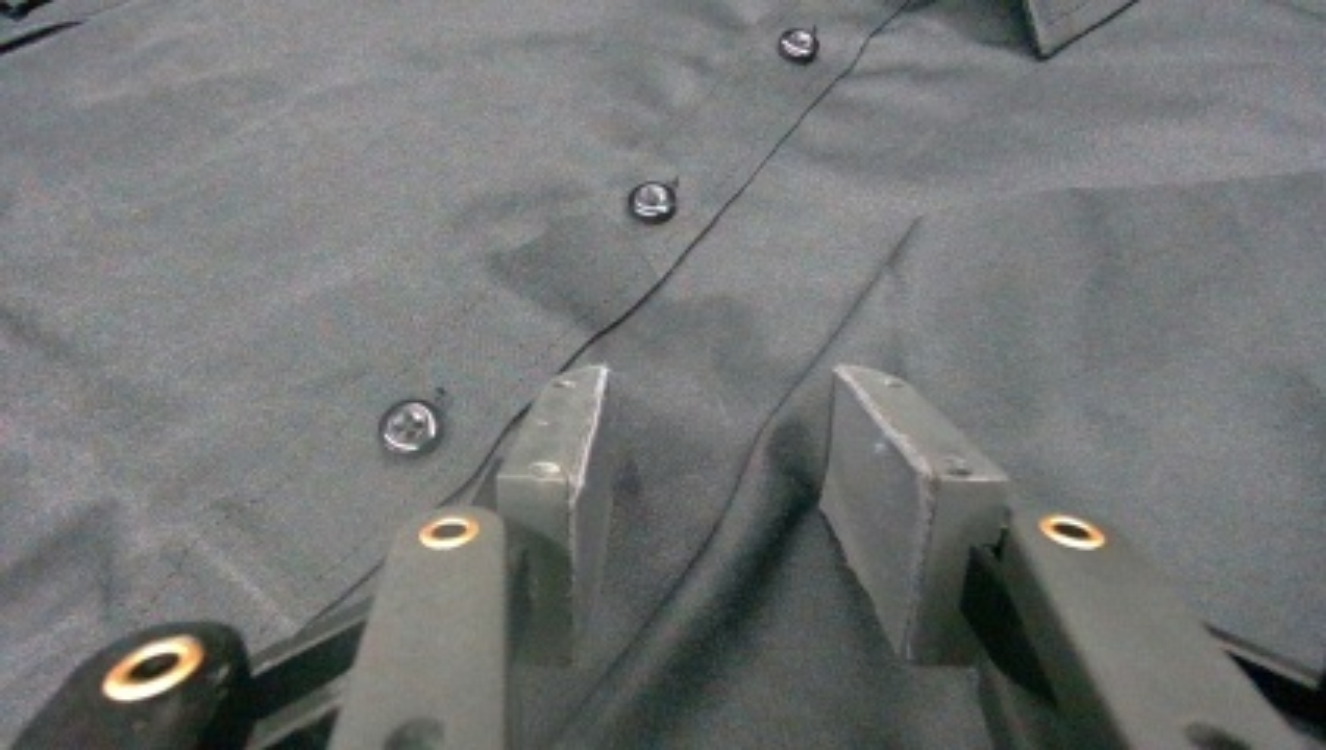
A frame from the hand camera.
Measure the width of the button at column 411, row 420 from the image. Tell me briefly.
Maybe 1.0 centimetres.
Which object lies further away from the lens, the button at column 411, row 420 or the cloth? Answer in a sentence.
The cloth sits farther back.
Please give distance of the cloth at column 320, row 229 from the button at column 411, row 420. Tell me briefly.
Estimated: 6.3 centimetres.
